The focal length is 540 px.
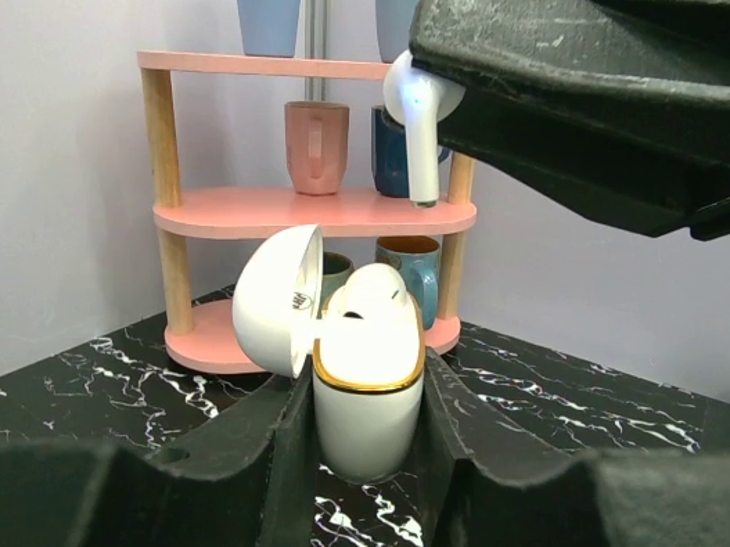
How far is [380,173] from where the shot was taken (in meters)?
0.722

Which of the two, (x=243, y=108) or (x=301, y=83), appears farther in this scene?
(x=301, y=83)

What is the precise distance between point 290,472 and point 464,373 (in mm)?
634

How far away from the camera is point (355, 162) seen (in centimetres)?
94.7

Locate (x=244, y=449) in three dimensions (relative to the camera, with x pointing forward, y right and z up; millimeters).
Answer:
(77, -17, -25)

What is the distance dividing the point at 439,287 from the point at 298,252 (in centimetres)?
63.8

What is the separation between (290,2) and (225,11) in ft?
0.625

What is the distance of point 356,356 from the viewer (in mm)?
105

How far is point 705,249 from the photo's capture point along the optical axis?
68.5 centimetres

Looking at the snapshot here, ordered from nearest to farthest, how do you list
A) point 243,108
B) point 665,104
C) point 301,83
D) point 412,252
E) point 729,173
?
point 665,104
point 729,173
point 412,252
point 243,108
point 301,83

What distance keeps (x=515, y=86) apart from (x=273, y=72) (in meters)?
0.486

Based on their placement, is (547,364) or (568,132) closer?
(568,132)

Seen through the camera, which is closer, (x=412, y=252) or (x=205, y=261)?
(x=412, y=252)

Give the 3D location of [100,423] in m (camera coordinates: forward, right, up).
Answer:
(0.561, -0.277, -0.157)

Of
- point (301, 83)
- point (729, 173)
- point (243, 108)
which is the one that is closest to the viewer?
point (729, 173)

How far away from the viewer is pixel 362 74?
55.9 cm

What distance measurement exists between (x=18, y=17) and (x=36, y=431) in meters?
0.423

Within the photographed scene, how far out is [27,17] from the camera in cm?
56.7

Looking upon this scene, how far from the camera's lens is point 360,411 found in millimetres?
101

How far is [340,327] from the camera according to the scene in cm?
11.3

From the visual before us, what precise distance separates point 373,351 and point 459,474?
0.041 meters

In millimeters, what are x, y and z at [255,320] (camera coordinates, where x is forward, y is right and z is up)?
(116, -24, -10)

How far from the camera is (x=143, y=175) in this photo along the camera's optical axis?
0.727 meters
